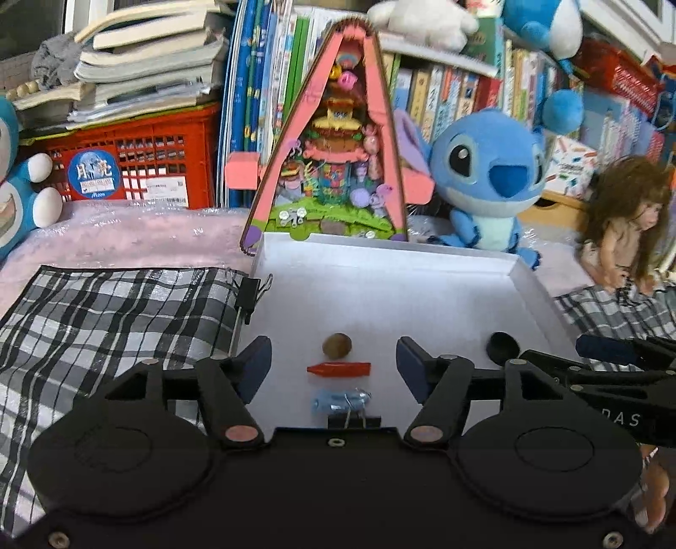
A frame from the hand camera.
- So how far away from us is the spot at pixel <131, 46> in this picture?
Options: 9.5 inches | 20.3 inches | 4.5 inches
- 9.5 inches
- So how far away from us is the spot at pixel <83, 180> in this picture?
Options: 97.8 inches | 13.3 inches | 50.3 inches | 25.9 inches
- 13.3 inches
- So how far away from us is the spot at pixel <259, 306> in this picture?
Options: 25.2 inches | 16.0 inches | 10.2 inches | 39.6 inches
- 10.2 inches
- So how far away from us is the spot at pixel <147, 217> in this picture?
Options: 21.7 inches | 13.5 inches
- 13.5 inches
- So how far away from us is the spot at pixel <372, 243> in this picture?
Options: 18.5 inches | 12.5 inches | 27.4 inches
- 12.5 inches
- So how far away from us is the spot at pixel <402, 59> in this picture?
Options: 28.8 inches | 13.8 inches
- 13.8 inches
